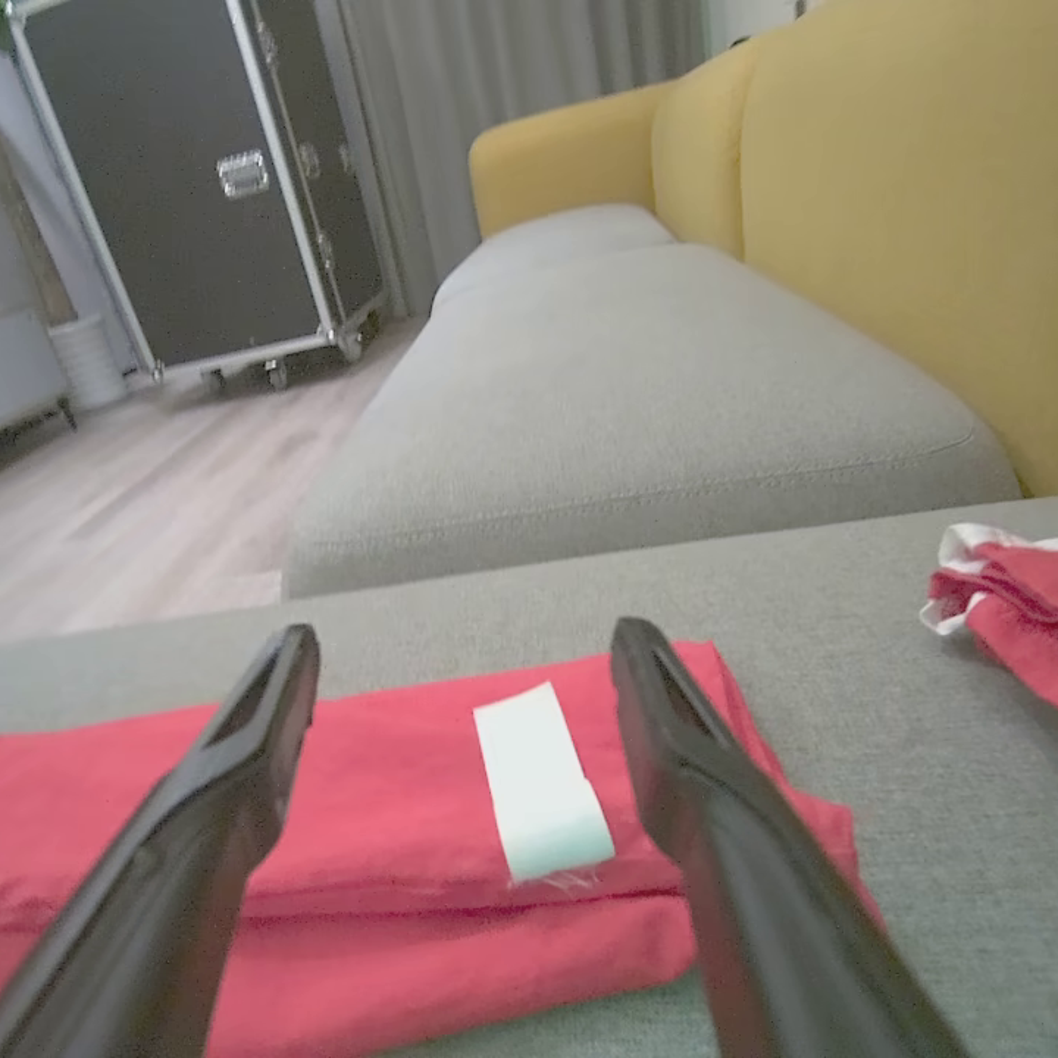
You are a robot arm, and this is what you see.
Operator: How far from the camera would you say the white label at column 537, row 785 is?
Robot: 19.0 centimeters
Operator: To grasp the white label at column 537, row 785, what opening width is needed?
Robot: 2.5 centimeters
